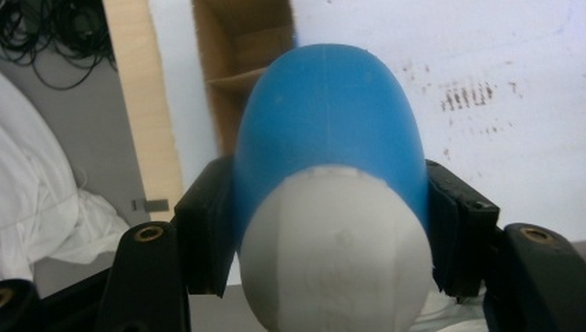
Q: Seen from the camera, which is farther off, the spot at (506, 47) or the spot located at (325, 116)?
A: The spot at (506, 47).
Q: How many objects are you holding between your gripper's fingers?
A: You are holding one object.
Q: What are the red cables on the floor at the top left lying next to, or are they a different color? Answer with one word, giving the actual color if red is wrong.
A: Black
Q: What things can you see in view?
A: I can see a rounded two-tone object in my gripper, a cardboard box, a tabletop, black cables and some white fabric.
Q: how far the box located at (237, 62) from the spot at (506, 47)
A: Around 389 millimetres.
